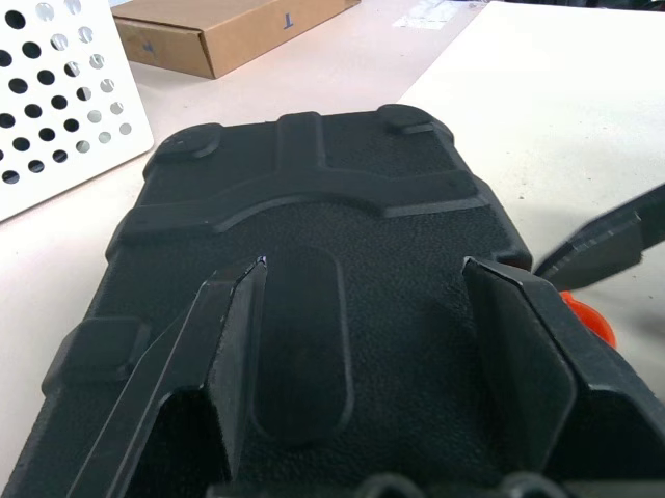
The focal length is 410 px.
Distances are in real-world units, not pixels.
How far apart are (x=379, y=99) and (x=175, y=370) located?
0.984ft

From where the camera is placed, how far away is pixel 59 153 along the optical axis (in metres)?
0.249

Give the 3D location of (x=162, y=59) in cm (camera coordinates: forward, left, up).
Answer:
(40.1, 16.8, 19.2)

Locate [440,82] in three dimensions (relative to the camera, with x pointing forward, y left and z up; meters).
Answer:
(0.333, -0.088, 0.140)

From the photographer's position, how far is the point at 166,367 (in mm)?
62

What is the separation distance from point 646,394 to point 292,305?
0.078 meters

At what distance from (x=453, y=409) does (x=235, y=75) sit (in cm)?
37.0

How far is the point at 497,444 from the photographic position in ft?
0.268

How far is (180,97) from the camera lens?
0.351m

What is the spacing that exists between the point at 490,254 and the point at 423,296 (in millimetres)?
26

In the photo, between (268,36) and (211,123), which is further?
(268,36)

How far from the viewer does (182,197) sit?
157 millimetres

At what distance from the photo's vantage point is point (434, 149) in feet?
0.547

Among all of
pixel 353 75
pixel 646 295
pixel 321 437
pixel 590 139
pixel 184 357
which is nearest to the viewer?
pixel 184 357

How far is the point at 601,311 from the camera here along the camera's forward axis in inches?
6.45

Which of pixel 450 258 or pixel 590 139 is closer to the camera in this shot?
pixel 450 258

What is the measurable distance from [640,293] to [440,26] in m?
0.374

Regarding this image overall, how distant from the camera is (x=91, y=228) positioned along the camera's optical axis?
0.229 meters

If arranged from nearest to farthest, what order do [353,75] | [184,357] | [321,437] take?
1. [184,357]
2. [321,437]
3. [353,75]

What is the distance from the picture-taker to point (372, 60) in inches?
14.92

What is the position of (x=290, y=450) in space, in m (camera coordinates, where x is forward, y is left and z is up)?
(0.084, 0.009, -0.041)

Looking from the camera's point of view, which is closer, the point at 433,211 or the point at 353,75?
the point at 433,211

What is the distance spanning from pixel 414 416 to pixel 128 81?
0.268 m
